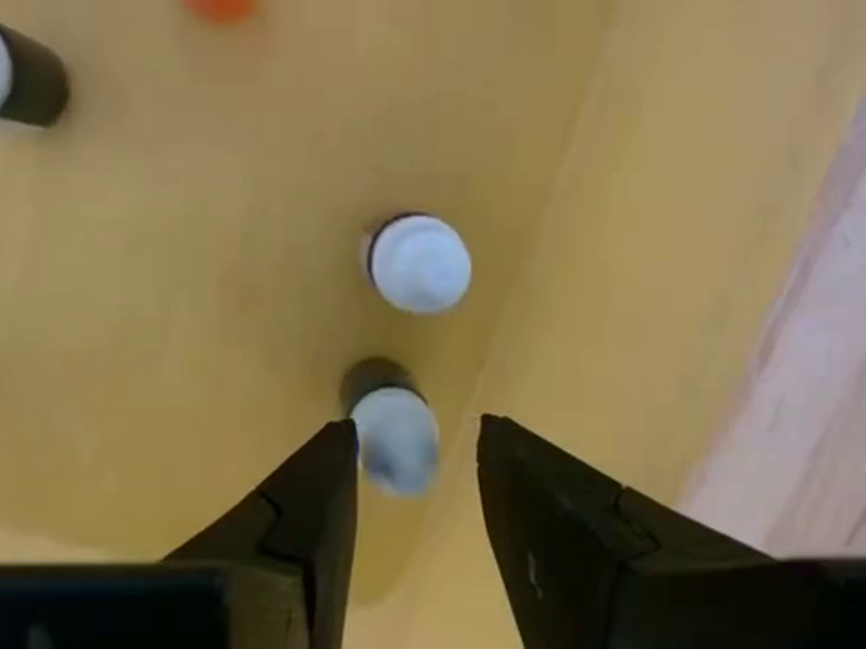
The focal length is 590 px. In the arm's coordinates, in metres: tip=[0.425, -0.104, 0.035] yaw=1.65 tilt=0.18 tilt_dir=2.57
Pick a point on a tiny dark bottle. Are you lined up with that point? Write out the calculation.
Tiny dark bottle: at (390, 431)
Where the gripper would land: (412, 432)
Gap right in the picture: about -0.005 m
Gap up in the picture: about 0.001 m
Picture right, in the arm's axes = (cos(yaw), sin(yaw)) = (cos(1.65), sin(1.65)) = (-0.079, 0.997)
Picture up, in the arm's axes = (-sin(yaw), cos(yaw)) = (-0.997, -0.079)
Move = gap right * picture right + gap up * picture up = -0.005 * (-0.079, 0.997) + 0.001 * (-0.997, -0.079) = (-0.001, -0.005) m
Goal = tip + move = (0.425, -0.104) + (-0.001, -0.005) = (0.424, -0.109) m
Length of the move = sqrt((-0.001)^2 + (-0.005)^2) = 0.005 m
Lined up (within 0.02 m)? 0.005 < 0.02, so yes
